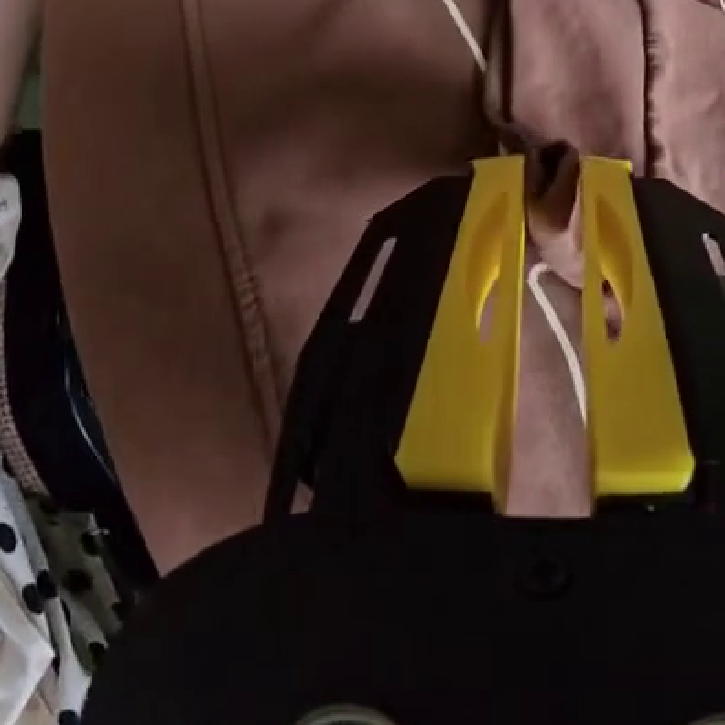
How far into the scene is the spot at pixel (520, 621), counting from the camera in centimetres? Answer in JSON.
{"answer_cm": 5.1}
What's the distance to the spot at pixel (317, 614) from the camera position in centimetres? Answer in JSON.
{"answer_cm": 5.8}
What is the Euclidean distance between the spot at pixel (328, 583) and the spot at pixel (326, 592) in centimetres? Answer in JSON.
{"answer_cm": 0.1}
